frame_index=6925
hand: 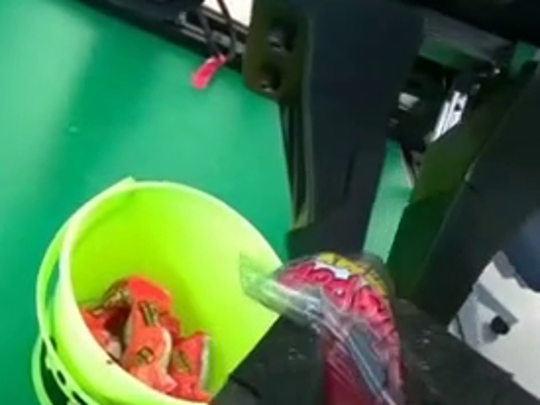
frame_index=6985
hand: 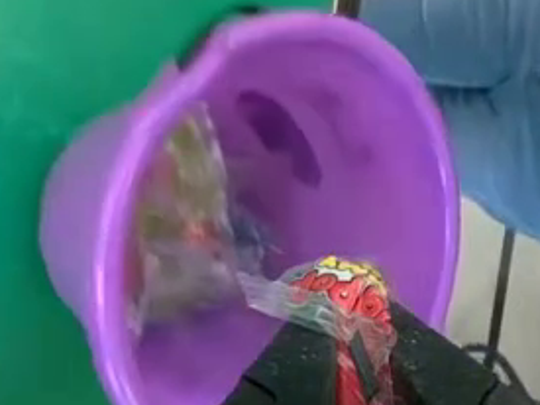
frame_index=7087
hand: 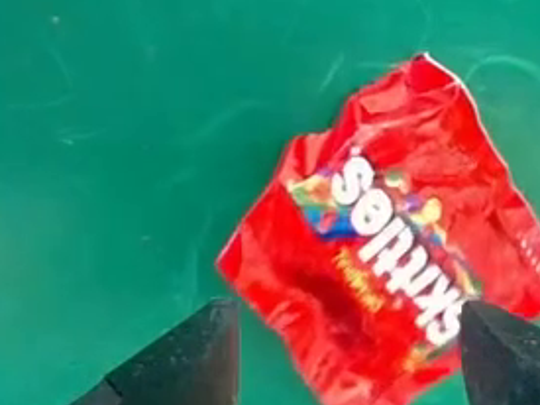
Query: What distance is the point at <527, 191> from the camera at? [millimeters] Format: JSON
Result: {"answer_mm": 167}
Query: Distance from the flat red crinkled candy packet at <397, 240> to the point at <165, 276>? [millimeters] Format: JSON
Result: {"answer_mm": 60}
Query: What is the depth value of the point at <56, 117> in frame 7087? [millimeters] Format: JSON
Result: {"answer_mm": 159}
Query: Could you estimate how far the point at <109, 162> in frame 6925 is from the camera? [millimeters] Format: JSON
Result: {"answer_mm": 545}
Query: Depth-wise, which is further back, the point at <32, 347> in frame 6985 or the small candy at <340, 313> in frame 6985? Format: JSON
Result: {"answer": "point at <32, 347> in frame 6985"}
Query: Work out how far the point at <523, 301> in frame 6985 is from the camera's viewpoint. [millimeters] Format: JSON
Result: {"answer_mm": 2247}
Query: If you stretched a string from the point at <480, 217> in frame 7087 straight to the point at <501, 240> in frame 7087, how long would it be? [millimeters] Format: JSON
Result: {"answer_mm": 9}
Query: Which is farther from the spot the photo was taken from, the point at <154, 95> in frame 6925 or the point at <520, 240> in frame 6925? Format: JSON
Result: {"answer": "point at <520, 240> in frame 6925"}
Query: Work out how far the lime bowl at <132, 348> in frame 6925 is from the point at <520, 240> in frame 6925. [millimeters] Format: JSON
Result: {"answer_mm": 1438}
